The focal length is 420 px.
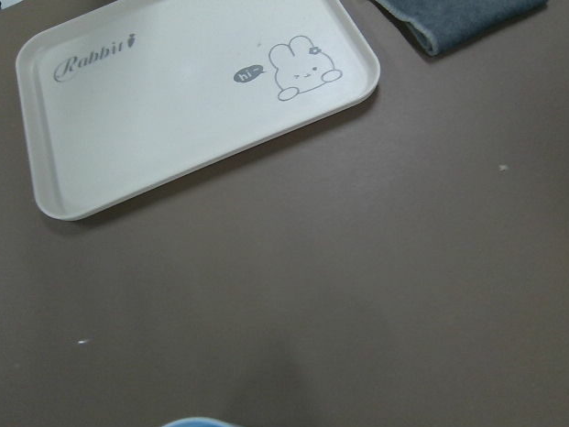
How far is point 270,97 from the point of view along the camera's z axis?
37.0 cm

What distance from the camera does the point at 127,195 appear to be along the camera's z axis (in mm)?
343

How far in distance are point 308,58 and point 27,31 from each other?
305 millimetres

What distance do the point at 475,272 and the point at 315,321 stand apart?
116mm

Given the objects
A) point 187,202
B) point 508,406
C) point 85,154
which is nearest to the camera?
point 508,406

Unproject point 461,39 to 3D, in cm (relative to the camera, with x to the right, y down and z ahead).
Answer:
(15.1, -14.8, 35.9)

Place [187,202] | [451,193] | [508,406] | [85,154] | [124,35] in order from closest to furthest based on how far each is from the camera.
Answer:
[508,406], [451,193], [187,202], [85,154], [124,35]

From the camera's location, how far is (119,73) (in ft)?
1.325

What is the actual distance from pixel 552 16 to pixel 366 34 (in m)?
0.161

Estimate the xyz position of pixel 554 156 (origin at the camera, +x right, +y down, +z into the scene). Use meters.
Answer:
(0.203, -0.043, 0.317)

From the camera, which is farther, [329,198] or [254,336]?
[329,198]

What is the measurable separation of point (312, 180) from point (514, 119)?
0.166 m

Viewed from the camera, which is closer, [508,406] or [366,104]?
[508,406]

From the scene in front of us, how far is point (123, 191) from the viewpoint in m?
0.352

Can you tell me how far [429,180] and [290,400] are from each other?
0.613 ft

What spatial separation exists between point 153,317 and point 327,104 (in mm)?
220

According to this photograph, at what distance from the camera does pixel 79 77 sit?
40.9 centimetres

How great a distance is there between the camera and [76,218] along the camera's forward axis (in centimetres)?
34.1

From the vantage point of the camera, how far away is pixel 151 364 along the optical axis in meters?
0.297

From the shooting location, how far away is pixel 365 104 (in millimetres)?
356

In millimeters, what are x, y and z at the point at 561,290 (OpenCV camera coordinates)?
(184, 51, 280)

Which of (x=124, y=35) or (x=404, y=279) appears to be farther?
(x=124, y=35)

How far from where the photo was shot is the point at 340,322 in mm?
291
